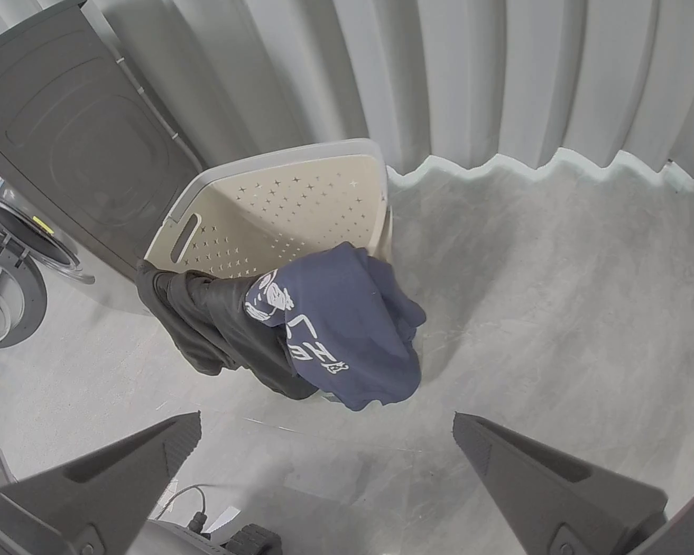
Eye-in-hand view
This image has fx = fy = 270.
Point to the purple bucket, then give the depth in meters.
purple bucket not found

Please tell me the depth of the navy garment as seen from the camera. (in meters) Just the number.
0.28

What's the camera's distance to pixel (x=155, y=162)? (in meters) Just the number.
0.57

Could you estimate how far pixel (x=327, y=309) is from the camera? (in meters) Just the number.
0.27

